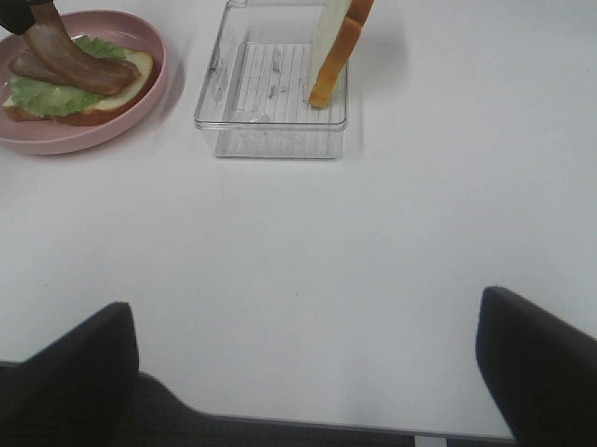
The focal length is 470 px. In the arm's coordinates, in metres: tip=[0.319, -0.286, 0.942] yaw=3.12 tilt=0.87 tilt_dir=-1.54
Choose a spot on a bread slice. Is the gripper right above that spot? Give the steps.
Bread slice: pixel (342, 20)
Going straight down, the gripper lands at: (309, 410)
Error right in the image ≈ 0.032 m
Error up in the image ≈ 0.288 m
Image right, in the arm's axes = (cos(yaw), sin(yaw)) = (cos(3.12), sin(3.12)) = (-1.000, 0.022)
Image up, in the arm's axes = (-sin(yaw), cos(yaw)) = (-0.022, -1.000)
Move = error right * image right + error up * image up = 0.032 * (-1.000, 0.022) + 0.288 * (-0.022, -1.000) = (-0.038, -0.287) m
Goal = tip + move = (0.319, -0.286) + (-0.038, -0.287) = (0.281, -0.573) m
Length of the move = sqrt((-0.038)^2 + (-0.287)^2) = 0.290 m
Lined up (within 0.02 m)? 0.290 >= 0.02, so no
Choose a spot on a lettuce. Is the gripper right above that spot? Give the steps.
Lettuce: pixel (40, 98)
Going straight down, the gripper lands at: (309, 410)
Error right in the image ≈ -0.250 m
Error up in the image ≈ 0.276 m
Image right, in the arm's axes = (cos(yaw), sin(yaw)) = (cos(3.12), sin(3.12)) = (-1.000, 0.022)
Image up, in the arm's axes = (-sin(yaw), cos(yaw)) = (-0.022, -1.000)
Move = error right * image right + error up * image up = -0.250 * (-1.000, 0.022) + 0.276 * (-0.022, -1.000) = (0.244, -0.282) m
Goal = tip + move = (0.319, -0.286) + (0.244, -0.282) = (0.563, -0.568) m
Length of the move = sqrt(0.244^2 + (-0.282)^2) = 0.373 m
Lined up (within 0.02 m)? 0.373 >= 0.02, so no
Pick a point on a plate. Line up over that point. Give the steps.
Plate: pixel (30, 137)
Going straight down, the gripper lands at: (309, 410)
Error right in the image ≈ -0.263 m
Error up in the image ≈ 0.246 m
Image right, in the arm's axes = (cos(yaw), sin(yaw)) = (cos(3.12), sin(3.12)) = (-1.000, 0.022)
Image up, in the arm's axes = (-sin(yaw), cos(yaw)) = (-0.022, -1.000)
Move = error right * image right + error up * image up = -0.263 * (-1.000, 0.022) + 0.246 * (-0.022, -1.000) = (0.258, -0.252) m
Goal = tip + move = (0.319, -0.286) + (0.258, -0.252) = (0.577, -0.538) m
Length of the move = sqrt(0.258^2 + (-0.252)^2) = 0.361 m
Lined up before moving (within 0.02 m)? 0.361 >= 0.02, so no
